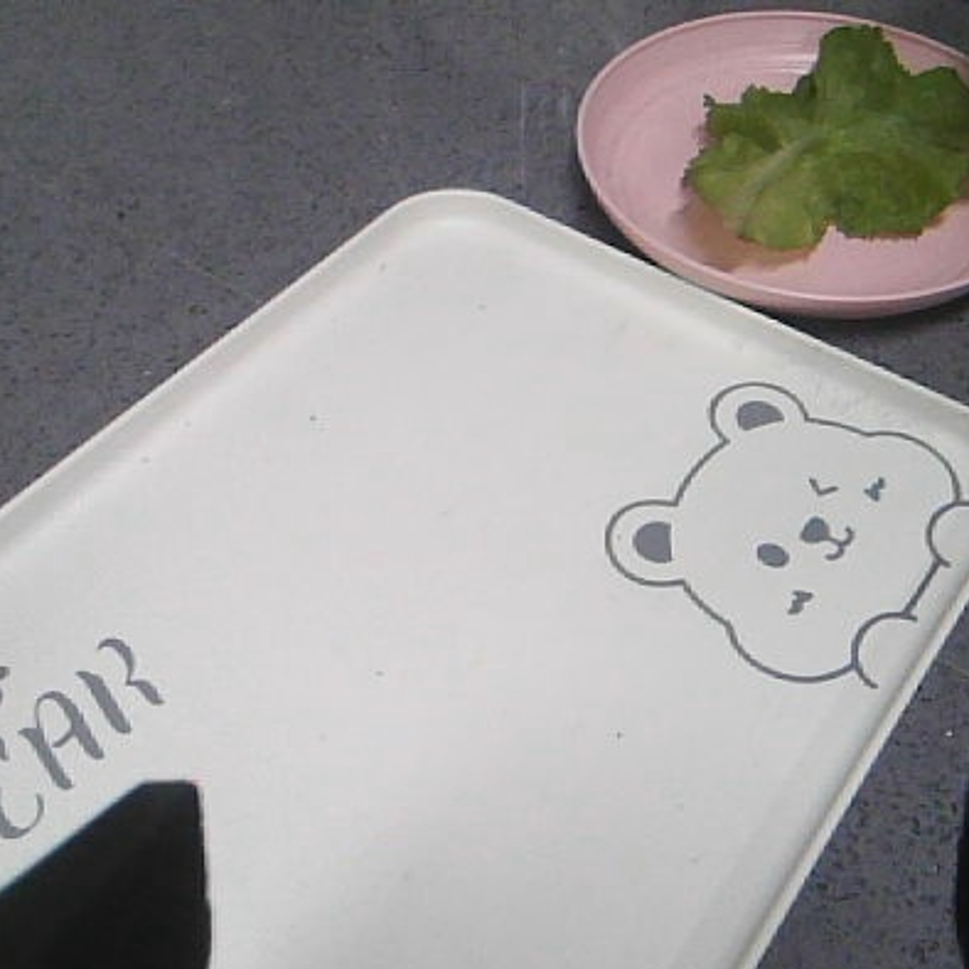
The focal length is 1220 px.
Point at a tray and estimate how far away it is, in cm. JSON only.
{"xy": [470, 571], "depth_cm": 39.0}
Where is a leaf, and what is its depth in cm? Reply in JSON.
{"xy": [869, 148], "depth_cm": 50.4}
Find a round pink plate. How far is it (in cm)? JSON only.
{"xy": [640, 111], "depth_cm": 53.2}
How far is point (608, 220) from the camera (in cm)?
50.8
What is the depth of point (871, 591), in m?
0.390
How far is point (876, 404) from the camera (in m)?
0.439
